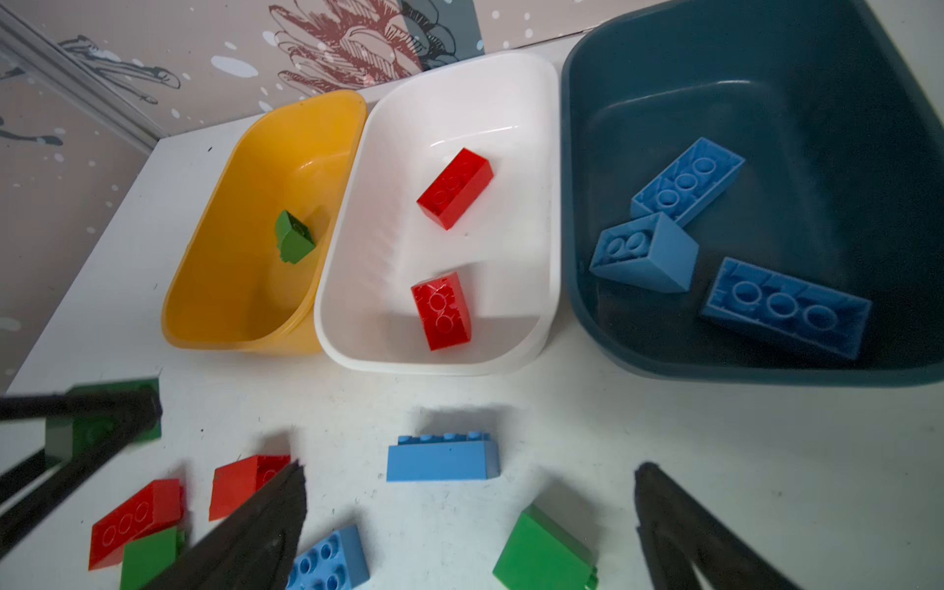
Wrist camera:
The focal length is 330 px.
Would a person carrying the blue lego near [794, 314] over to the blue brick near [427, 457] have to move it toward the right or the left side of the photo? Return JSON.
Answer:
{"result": "left"}
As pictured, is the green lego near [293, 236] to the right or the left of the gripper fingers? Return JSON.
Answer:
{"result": "left"}
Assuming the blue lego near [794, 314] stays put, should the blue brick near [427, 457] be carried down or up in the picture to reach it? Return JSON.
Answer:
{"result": "up"}
